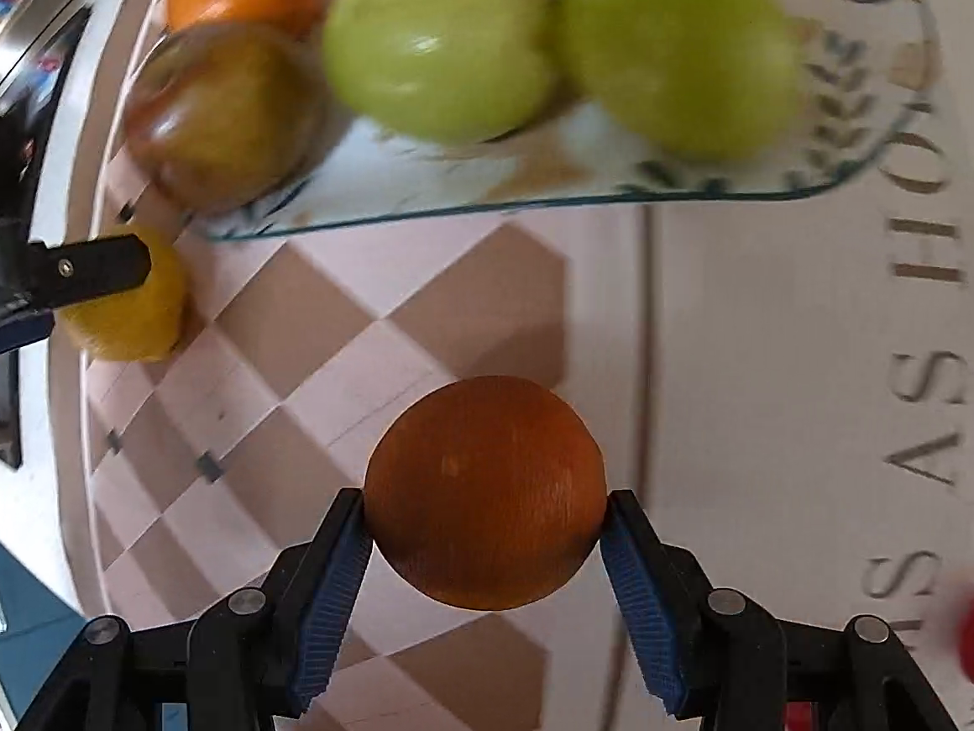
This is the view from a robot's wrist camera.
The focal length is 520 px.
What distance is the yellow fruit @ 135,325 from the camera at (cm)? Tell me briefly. The distance from the camera to the yellow fruit @ 135,325 is 15.2 centimetres.
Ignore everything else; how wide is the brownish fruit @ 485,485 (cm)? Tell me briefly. A gripper closing on the brownish fruit @ 485,485 needs an opening of about 4.9 centimetres.
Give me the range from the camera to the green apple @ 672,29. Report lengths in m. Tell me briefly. The green apple @ 672,29 lies at roughly 0.083 metres from the camera.
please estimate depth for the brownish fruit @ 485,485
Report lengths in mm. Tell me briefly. Looking through the camera, the brownish fruit @ 485,485 is about 94 millimetres away.
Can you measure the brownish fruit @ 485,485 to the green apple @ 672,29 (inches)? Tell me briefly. The real-world distance between the brownish fruit @ 485,485 and the green apple @ 672,29 is approximately 3.8 inches.
